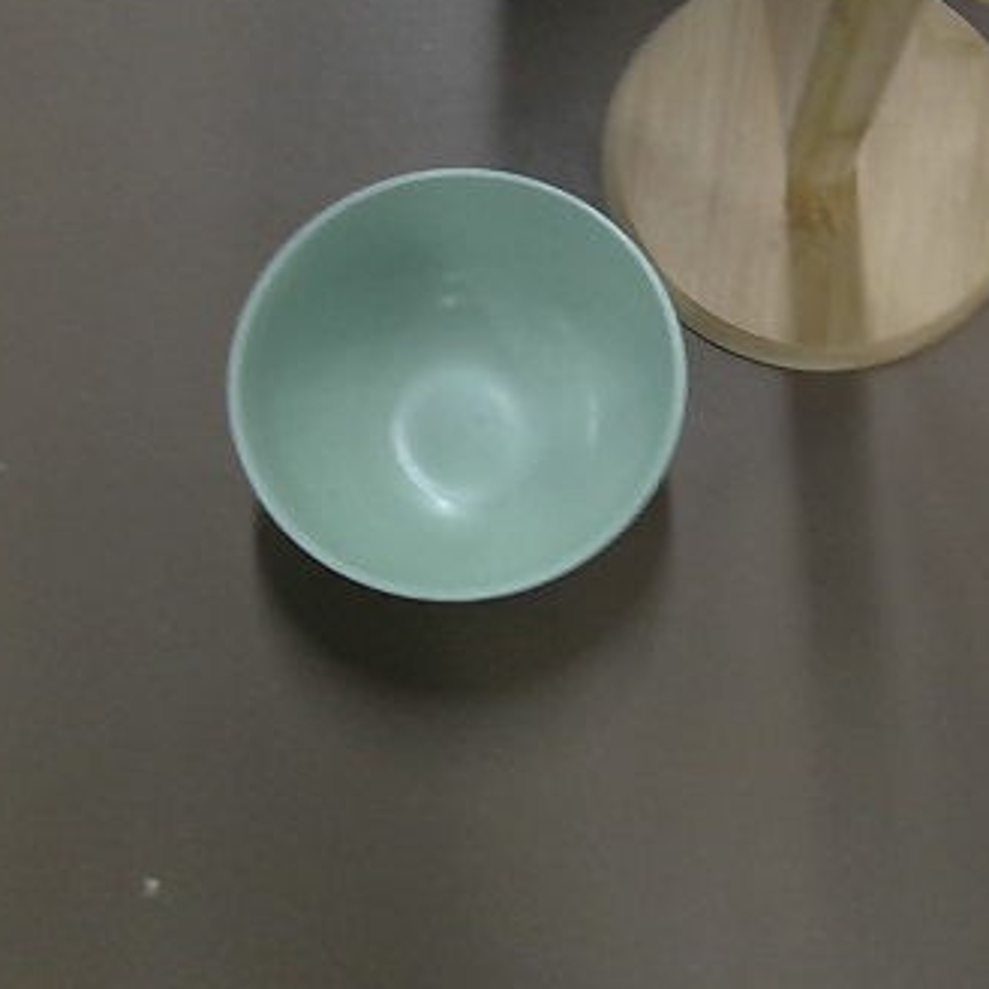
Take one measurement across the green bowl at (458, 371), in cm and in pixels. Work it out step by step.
Physical size ≈ 13.4 cm
Edges: (229, 384), (683, 384)
Size in the image = 683 − 229 = 454 px
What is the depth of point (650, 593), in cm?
45.5
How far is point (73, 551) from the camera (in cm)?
45.2
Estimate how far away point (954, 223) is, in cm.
47.7
